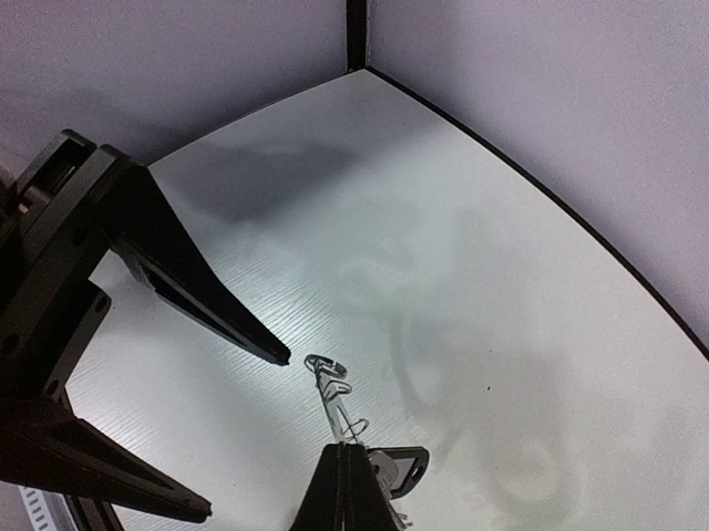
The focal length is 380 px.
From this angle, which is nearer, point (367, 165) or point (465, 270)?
point (465, 270)

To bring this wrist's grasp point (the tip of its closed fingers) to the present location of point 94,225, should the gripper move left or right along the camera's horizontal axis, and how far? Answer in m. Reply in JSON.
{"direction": "left", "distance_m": 0.071}

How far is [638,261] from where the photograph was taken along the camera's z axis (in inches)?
17.54

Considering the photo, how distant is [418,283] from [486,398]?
0.154 meters

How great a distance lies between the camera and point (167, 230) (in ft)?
0.327

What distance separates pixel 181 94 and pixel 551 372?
684 mm

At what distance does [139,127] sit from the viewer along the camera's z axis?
54.9cm

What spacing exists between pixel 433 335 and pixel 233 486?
0.863 ft

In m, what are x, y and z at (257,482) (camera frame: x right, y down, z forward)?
(-0.085, 0.211, 0.321)

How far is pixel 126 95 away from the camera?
0.496 meters

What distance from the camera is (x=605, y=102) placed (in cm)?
37.5

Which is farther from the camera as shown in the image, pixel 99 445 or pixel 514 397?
pixel 514 397

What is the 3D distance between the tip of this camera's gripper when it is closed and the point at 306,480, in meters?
0.278

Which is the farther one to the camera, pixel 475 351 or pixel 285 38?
pixel 285 38

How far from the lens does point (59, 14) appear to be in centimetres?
33.7

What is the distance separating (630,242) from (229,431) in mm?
580

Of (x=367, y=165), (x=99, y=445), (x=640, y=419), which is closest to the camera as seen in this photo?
(x=99, y=445)

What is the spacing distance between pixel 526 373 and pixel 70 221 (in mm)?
418

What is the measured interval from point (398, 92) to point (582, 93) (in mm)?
352

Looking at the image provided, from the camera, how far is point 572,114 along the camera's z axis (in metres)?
0.429

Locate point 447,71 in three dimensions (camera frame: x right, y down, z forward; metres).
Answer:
(0.177, -0.336, 0.580)

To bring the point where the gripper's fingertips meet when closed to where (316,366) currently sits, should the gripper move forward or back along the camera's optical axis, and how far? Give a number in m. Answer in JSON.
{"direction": "forward", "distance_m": 0.291}

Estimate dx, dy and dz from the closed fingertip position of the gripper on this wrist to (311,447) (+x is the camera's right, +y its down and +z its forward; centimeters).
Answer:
(-3.2, 12.5, 24.8)

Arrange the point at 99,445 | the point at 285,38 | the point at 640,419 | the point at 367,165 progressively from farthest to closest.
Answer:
the point at 285,38 → the point at 367,165 → the point at 640,419 → the point at 99,445

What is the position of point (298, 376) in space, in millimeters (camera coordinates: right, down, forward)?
(-48, 115, 381)

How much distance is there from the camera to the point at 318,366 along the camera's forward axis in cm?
38.5

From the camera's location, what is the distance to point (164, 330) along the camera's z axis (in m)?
0.410
